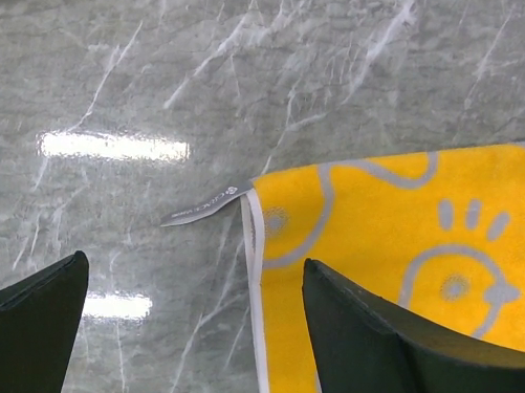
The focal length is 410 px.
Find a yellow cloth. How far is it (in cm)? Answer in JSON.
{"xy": [438, 231], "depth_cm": 28.1}
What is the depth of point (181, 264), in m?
0.28
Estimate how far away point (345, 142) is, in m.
0.28
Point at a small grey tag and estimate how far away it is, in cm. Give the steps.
Location: (187, 215)
Endpoints: (166, 226), (251, 185)
Size in pixels = sqrt((251 - 166)^2 + (226 - 185)^2) = 94 px
Physical size: about 6.4 cm
Depth = focal length * physical size / size in pixels = 410 * 6.4 / 94 = 27.9 cm
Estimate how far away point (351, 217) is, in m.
0.28
